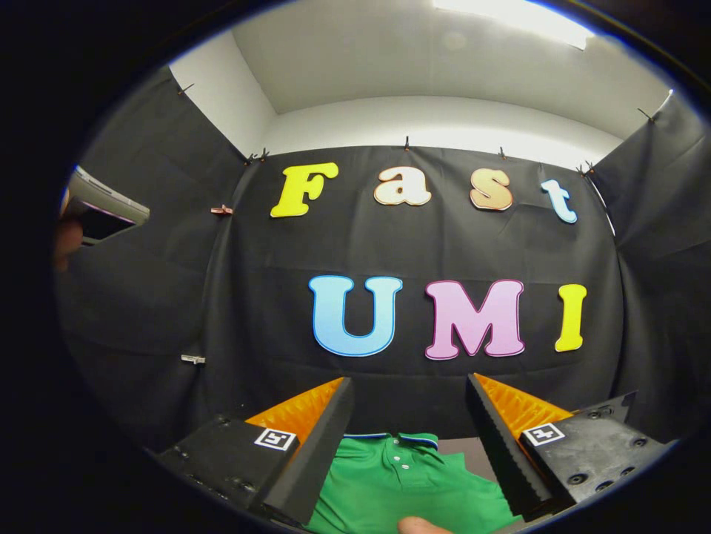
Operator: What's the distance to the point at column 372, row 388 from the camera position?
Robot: 69.7 cm
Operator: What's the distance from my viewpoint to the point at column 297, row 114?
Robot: 137.8 cm
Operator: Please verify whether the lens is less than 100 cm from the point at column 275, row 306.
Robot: yes
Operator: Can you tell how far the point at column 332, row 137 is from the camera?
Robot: 117.3 cm
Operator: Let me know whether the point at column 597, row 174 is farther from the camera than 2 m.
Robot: no
